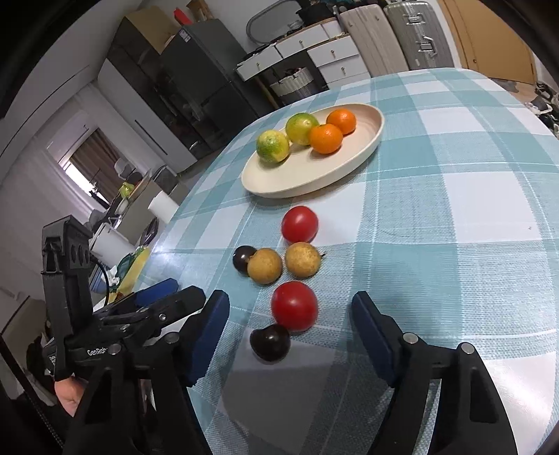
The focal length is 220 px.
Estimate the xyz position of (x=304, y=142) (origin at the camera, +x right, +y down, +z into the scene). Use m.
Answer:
(0.019, -0.132, 0.261)

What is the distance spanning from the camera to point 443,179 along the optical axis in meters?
0.140

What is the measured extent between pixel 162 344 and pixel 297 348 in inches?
3.41

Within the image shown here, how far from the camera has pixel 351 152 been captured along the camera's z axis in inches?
8.60

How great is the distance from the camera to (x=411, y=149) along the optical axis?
179 millimetres

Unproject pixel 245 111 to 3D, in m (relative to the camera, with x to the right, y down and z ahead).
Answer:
(-0.406, -1.191, 1.666)

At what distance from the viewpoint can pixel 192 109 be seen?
6.108 ft

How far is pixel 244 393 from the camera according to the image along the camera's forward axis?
0.122m

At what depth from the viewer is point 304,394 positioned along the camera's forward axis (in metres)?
0.105

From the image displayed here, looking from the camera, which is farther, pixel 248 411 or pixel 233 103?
pixel 233 103

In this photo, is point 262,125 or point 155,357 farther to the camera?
point 262,125

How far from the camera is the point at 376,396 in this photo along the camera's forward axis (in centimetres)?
8.6

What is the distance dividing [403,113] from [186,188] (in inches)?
68.06

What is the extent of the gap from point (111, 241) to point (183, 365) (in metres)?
0.857

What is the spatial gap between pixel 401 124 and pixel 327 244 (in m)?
0.192

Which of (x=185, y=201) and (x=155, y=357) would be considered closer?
(x=155, y=357)

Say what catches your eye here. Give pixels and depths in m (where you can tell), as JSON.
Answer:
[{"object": "checked tablecloth", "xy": [454, 209], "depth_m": 0.121}, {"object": "dark plum", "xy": [269, 342], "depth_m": 0.119}, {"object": "oval plate", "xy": [297, 182]}]

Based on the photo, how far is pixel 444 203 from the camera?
12.9 centimetres
